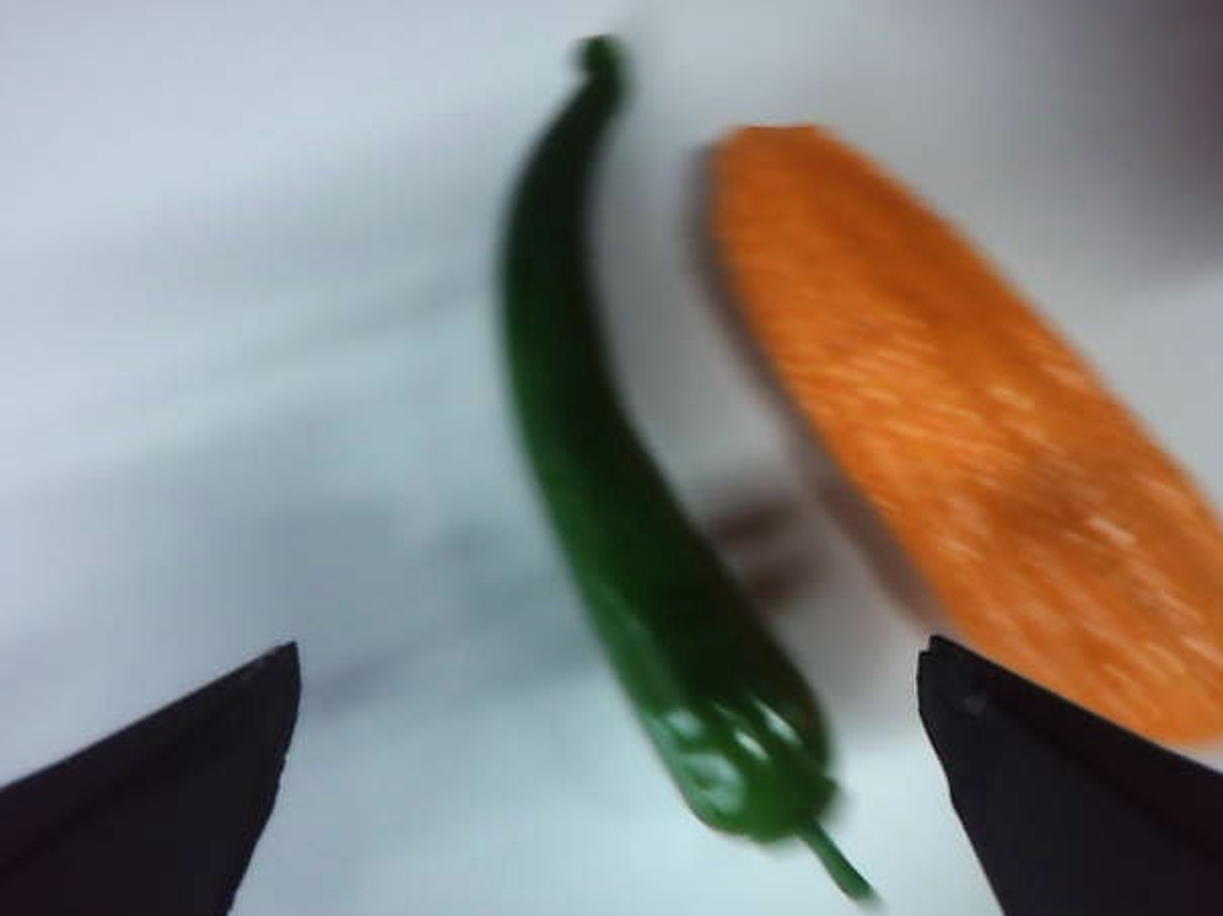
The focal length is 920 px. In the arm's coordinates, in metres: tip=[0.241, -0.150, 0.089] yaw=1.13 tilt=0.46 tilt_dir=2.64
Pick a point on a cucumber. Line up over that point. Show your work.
Cucumber: at (639, 526)
Where the gripper would land: (609, 657)
Gap right in the picture ~ 0.005 m
Gap up in the picture ~ 0.022 m
Picture right, in the arm's axes = (cos(yaw), sin(yaw)) = (cos(1.13), sin(1.13)) = (0.427, 0.904)
Picture up, in the arm's axes = (-sin(yaw), cos(yaw)) = (-0.904, 0.427)
Move = gap right * picture right + gap up * picture up = 0.005 * (0.427, 0.904) + 0.022 * (-0.904, 0.427) = (-0.018, 0.014) m
Target = tip + move = (0.241, -0.150) + (-0.018, 0.014) = (0.223, -0.136) m
Distance to move = sqrt((-0.018)**2 + 0.014**2) = 0.023 m
Lined up already (within 0.02 m)? 0.023 >= 0.02, so no
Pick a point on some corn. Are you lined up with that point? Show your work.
Corn: at (965, 464)
Where the gripper would land: (609, 657)
Gap right in the picture ~ 0.061 m
Gap up in the picture ~ 0.033 m
Picture right, in the arm's axes = (cos(yaw), sin(yaw)) = (cos(1.13), sin(1.13)) = (0.427, 0.904)
Picture up, in the arm's axes = (-sin(yaw), cos(yaw)) = (-0.904, 0.427)
Move = gap right * picture right + gap up * picture up = 0.061 * (0.427, 0.904) + 0.033 * (-0.904, 0.427) = (-0.004, 0.069) m
Target = tip + move = (0.241, -0.150) + (-0.004, 0.069) = (0.237, -0.081) m
Distance to move = sqrt((-0.004)**2 + 0.069**2) = 0.069 m
Lined up (within 0.02 m)? 0.069 >= 0.02, so no
